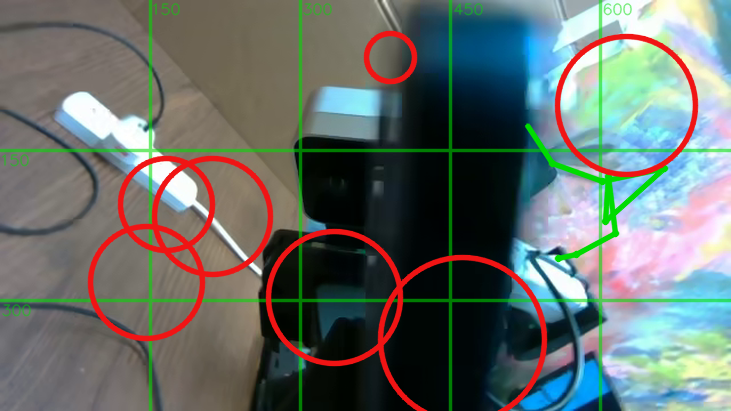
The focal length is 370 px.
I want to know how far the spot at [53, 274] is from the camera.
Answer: 15.2 inches
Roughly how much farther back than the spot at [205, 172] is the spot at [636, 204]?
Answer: 16.1 inches
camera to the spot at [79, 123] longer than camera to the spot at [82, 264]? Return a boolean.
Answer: True
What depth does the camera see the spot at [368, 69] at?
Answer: 32.4 inches
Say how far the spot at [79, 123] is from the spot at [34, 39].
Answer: 5.9 inches
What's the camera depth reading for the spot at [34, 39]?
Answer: 20.0 inches
